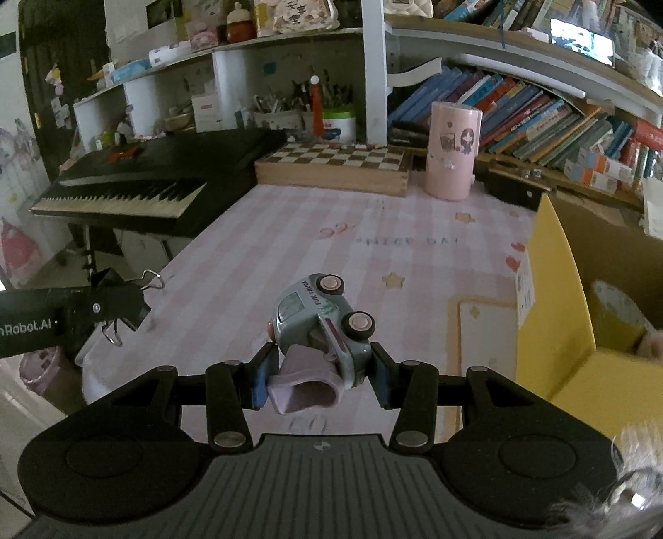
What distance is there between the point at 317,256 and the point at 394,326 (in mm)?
144

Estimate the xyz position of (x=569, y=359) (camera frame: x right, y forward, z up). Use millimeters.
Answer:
(148, 136, -50)

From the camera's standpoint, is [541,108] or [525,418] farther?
[541,108]

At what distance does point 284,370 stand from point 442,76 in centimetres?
69.1

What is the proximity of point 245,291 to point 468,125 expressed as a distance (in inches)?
16.21

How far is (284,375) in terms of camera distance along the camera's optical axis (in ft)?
0.37

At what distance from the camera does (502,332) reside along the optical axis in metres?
0.27

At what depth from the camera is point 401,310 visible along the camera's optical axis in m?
0.31

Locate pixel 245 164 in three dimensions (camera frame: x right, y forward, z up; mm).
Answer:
(-148, 575, 220)

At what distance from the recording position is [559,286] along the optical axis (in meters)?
0.18

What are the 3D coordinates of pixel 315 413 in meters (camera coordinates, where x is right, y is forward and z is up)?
(-0.004, 0.229, -0.109)

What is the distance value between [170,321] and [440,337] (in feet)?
0.93

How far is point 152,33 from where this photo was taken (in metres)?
0.76

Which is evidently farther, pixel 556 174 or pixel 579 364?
pixel 556 174

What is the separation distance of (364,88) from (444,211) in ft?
1.71

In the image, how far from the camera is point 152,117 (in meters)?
0.89

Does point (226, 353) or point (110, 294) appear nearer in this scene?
point (110, 294)

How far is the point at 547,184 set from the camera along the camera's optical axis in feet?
1.45

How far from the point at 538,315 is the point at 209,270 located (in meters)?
0.37

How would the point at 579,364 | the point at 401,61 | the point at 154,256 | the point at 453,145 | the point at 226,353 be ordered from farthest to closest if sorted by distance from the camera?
the point at 154,256 > the point at 401,61 > the point at 453,145 > the point at 226,353 > the point at 579,364

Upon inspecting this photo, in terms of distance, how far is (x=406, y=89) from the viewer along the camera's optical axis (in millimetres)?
597

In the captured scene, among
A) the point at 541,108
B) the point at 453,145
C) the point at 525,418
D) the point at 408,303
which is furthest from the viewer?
the point at 541,108

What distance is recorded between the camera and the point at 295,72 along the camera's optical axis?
80.1cm
